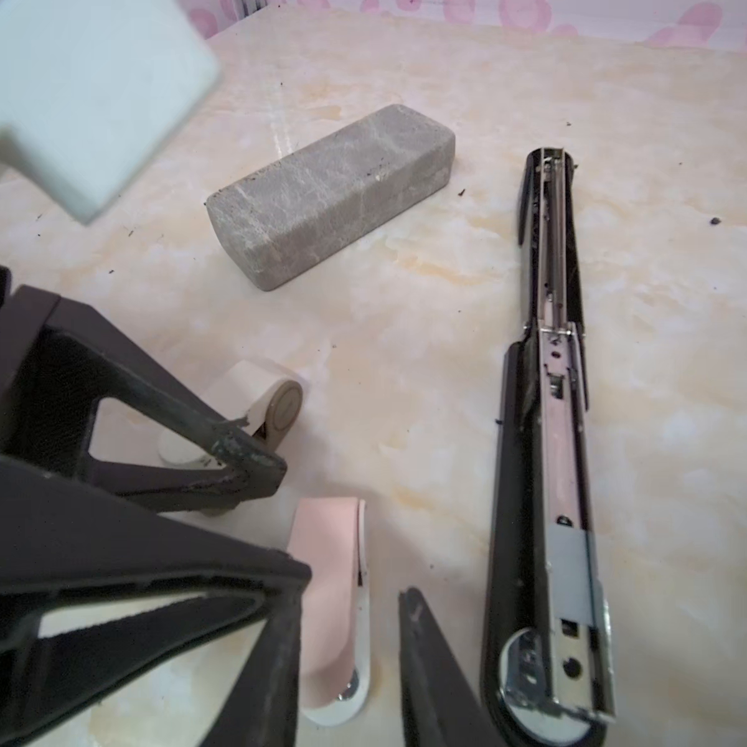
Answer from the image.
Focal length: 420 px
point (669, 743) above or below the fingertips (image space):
Below
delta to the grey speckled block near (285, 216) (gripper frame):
Left by 32 millimetres, up by 55 millimetres, forward by 193 millimetres
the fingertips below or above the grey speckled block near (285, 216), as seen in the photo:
Below
